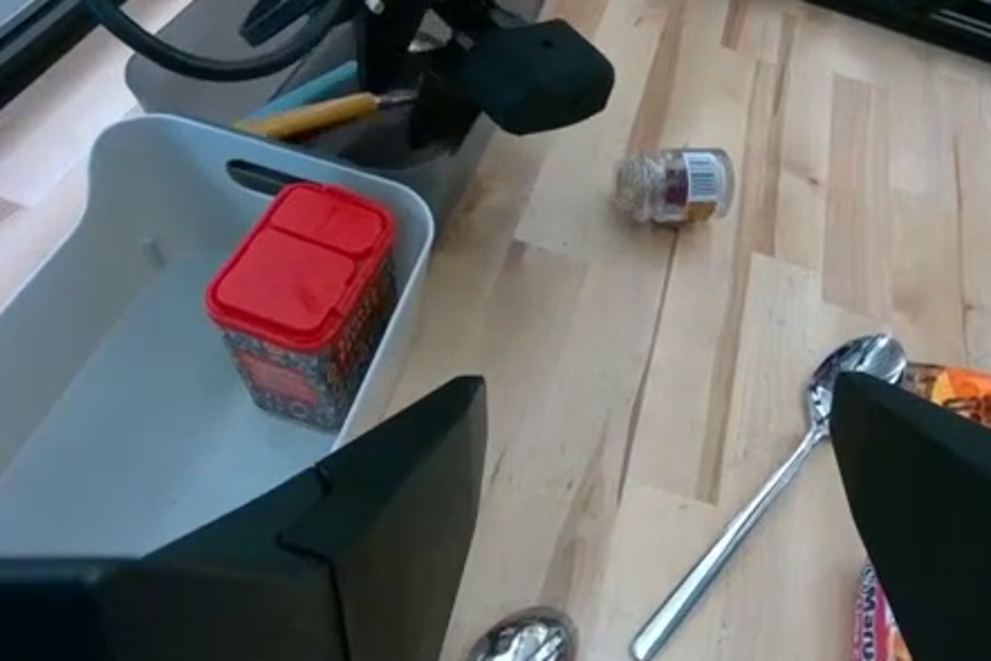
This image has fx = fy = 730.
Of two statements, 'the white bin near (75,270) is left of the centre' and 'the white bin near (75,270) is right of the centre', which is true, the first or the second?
The first.

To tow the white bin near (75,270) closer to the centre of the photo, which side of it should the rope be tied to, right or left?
Right.

